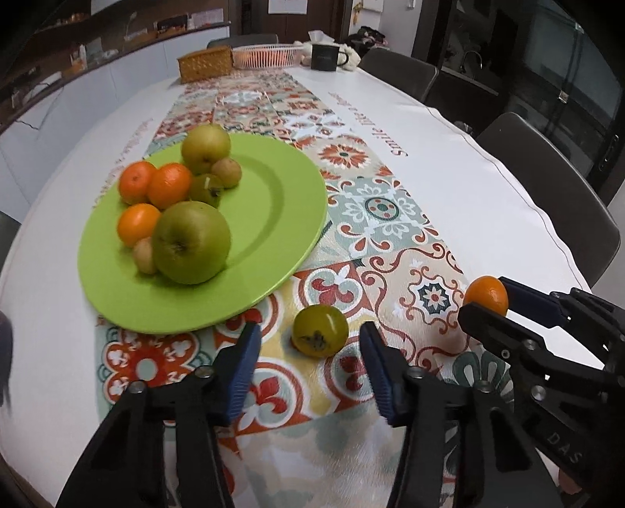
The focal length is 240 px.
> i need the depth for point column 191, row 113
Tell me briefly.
Looks like 328 millimetres.
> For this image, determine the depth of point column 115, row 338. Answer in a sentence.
I'd estimate 119 millimetres.
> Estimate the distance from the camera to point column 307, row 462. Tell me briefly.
Looks like 95 millimetres.
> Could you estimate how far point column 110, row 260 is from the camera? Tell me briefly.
139 millimetres.
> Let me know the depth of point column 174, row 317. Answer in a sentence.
Point column 174, row 317 sits about 116 millimetres away.
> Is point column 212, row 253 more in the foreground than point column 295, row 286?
Yes
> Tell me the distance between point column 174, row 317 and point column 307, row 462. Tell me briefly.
107 millimetres
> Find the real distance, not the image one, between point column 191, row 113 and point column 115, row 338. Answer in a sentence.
They're about 392 millimetres apart.
